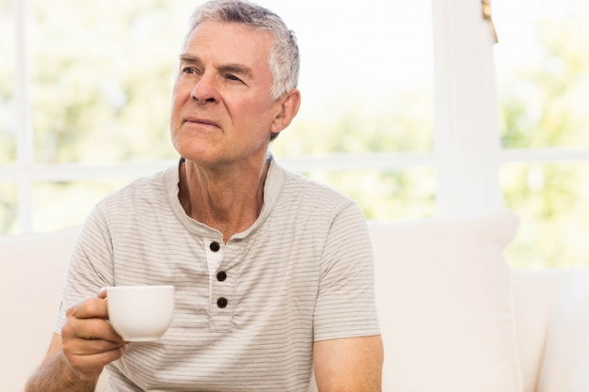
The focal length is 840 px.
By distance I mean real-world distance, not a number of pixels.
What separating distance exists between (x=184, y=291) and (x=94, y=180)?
4.20 ft

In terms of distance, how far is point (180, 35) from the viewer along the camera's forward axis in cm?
300

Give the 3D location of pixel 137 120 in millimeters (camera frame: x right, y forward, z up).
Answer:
(-561, 3025, 270)

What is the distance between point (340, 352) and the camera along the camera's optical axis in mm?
1800

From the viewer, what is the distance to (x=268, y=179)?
2.01 m

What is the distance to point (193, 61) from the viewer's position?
1874mm

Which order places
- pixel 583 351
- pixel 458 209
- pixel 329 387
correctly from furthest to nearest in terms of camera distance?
pixel 458 209, pixel 583 351, pixel 329 387

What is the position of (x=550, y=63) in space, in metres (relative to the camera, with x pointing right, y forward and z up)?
(0.90, 2.97, 0.47)

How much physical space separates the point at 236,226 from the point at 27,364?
68cm

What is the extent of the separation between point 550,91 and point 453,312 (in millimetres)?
1133

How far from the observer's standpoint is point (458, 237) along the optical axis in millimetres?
2314

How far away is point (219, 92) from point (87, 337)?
641 millimetres

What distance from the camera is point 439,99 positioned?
2984mm

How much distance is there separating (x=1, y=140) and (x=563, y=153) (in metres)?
2.00

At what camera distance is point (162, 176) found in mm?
2012

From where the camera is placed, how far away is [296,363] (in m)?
1.89

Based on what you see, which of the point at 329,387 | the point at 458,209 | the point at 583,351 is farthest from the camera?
the point at 458,209

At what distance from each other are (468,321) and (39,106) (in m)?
1.72

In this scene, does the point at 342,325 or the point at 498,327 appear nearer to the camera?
the point at 342,325

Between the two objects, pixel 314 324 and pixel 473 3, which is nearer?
pixel 314 324

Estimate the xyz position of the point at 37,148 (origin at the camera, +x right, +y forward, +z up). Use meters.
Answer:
(-0.92, 3.03, 0.17)

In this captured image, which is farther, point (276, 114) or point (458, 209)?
point (458, 209)

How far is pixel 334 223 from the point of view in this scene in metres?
1.94
